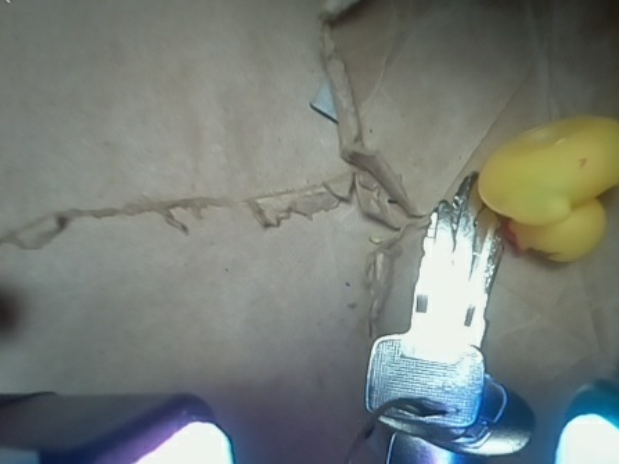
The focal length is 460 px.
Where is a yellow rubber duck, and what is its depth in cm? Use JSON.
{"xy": [544, 177], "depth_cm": 8.8}
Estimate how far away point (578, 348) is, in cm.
11.3
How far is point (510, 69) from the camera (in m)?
0.108
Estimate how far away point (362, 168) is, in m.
0.104
